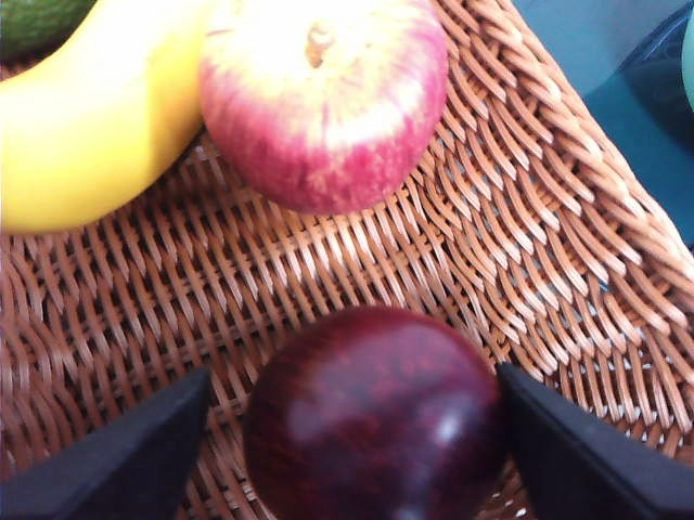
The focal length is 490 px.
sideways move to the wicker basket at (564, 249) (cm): right by 6
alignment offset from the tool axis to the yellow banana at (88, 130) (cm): left by 7, up by 6
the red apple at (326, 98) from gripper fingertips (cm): 7
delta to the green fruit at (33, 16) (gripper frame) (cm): left by 10, up by 9, forward by 6
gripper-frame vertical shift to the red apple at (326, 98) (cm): up by 7
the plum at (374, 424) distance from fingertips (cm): 2
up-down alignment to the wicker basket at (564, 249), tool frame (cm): up by 2
